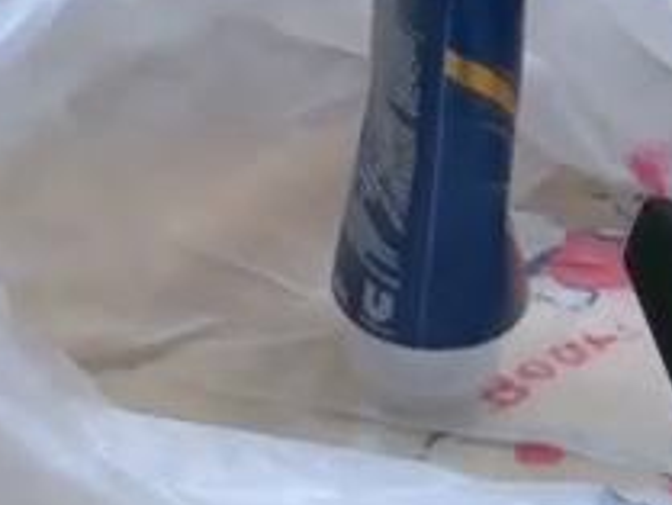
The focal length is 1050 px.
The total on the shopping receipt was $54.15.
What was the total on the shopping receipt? The total on the receipt was $54.15.
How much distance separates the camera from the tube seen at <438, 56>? 25.7 cm.
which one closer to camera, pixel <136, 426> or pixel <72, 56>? Pixel <136, 426>.
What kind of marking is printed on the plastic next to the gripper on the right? Red lettering and shapes
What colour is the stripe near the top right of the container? The stripe is yellow-gold.
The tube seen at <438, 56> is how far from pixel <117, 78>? 11.0 cm.
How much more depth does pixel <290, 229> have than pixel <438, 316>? 7.0 cm.
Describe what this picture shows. A blue container with a whitish base stands on a pale, crinkled plastic bag with red printing, and a dark gripper finger shows at the right edge.
